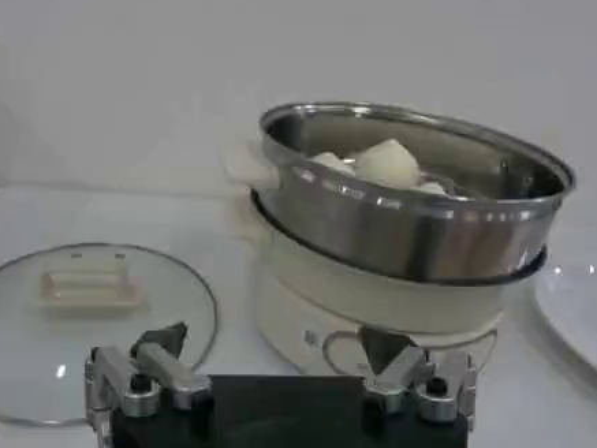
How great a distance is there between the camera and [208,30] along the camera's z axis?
65.2cm

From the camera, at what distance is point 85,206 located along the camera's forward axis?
69.3cm

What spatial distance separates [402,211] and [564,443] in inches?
11.41

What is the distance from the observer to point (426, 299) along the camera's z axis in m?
0.374

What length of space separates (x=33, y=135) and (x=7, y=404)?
1.573 ft

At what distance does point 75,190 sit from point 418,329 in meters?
0.608

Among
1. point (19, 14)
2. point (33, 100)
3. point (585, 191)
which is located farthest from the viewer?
point (585, 191)

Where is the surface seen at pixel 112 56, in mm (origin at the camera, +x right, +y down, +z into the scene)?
(-280, -252, 651)

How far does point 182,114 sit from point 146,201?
0.515 feet

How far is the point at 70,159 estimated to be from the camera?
72.0cm

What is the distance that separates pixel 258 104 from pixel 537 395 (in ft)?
1.742

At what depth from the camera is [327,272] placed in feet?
1.272

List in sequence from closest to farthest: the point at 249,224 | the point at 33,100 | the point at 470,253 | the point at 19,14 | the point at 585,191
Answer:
the point at 470,253, the point at 249,224, the point at 19,14, the point at 33,100, the point at 585,191

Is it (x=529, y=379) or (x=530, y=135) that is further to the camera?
(x=530, y=135)

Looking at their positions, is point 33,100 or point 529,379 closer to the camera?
point 529,379

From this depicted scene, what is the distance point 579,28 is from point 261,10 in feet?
1.593

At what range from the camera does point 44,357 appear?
0.419 metres

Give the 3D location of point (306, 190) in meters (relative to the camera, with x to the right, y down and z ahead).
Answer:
(0.006, -0.027, 0.363)

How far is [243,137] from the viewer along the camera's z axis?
74.0cm

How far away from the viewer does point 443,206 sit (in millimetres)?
325

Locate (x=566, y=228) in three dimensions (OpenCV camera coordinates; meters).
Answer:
(0.485, 0.008, 0.870)

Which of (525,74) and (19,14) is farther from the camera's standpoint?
(525,74)

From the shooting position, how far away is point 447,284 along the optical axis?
14.05 inches
